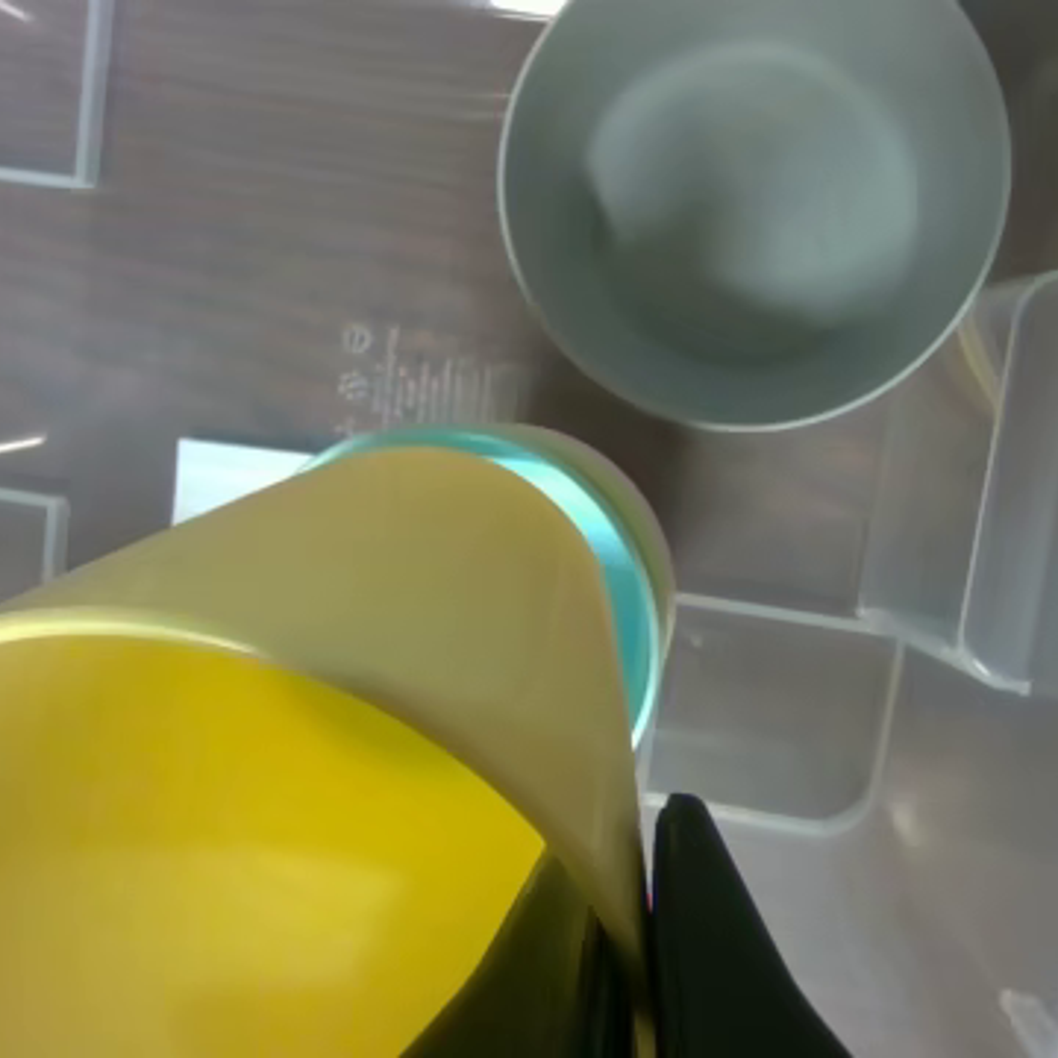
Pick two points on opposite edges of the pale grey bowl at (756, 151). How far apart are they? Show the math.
Physical span ≈ 12.0 cm
Opposite edges: (504, 214), (1003, 214)
Span in the image = 1003 - 504 = 499 px
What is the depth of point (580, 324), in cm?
24.6
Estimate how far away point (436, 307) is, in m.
0.30
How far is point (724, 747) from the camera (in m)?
0.31
